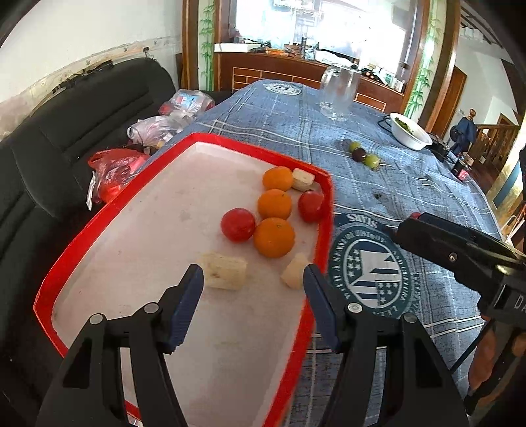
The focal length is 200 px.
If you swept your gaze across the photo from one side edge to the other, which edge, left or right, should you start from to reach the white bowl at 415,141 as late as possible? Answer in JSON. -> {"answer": "left"}
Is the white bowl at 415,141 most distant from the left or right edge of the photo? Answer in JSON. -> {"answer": "left"}
